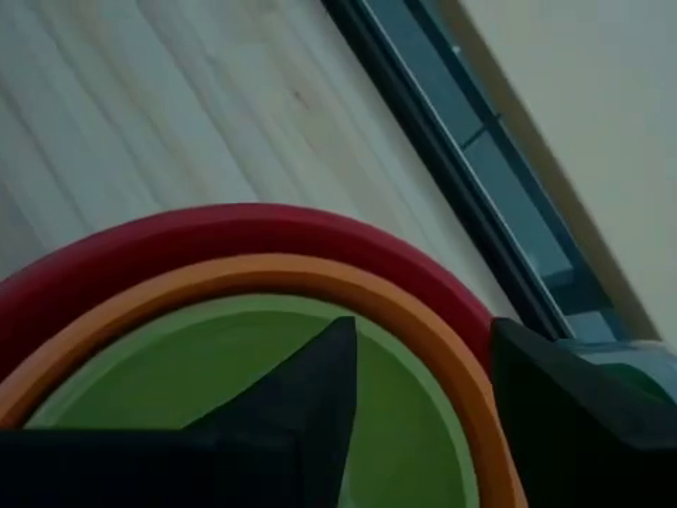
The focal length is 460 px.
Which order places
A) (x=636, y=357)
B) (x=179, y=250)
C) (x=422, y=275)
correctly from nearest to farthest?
1. (x=179, y=250)
2. (x=422, y=275)
3. (x=636, y=357)

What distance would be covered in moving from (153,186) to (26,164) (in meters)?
0.063

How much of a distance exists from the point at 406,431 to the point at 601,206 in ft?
0.863

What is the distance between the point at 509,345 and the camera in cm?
8.8

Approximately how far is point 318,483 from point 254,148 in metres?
0.261

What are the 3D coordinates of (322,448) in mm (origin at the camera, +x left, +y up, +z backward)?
(2, -31, -74)

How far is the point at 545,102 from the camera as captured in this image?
0.369 meters

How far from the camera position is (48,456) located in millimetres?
37

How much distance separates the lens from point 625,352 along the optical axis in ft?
0.797

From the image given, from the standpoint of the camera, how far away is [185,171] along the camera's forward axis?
28.7 centimetres

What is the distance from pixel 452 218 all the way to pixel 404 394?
0.567 ft

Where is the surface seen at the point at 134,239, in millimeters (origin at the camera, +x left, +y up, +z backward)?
(69, 5, -162)

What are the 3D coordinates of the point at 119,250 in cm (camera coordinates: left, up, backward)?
(7.4, 0.1, -16.1)

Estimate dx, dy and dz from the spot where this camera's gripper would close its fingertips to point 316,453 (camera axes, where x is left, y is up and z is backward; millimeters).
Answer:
(23, -12, 37)

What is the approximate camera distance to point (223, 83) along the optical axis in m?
0.311

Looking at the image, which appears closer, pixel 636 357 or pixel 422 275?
pixel 422 275

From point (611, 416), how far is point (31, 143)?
300mm

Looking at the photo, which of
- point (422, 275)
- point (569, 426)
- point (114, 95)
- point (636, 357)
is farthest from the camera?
point (114, 95)

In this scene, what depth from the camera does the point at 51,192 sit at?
25.9 cm

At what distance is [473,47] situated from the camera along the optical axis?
372mm

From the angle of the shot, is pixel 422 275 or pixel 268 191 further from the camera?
pixel 268 191

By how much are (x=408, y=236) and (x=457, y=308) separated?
0.416 feet

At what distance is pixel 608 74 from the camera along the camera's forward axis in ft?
1.341

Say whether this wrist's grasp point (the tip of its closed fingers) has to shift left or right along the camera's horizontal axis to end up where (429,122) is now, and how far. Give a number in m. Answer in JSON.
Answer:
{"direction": "right", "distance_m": 0.049}

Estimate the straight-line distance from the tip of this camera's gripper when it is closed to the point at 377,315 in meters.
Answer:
0.095

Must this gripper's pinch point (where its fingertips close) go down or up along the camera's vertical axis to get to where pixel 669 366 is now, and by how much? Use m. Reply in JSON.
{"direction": "down", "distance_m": 0.039}

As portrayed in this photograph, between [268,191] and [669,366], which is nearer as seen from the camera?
[669,366]
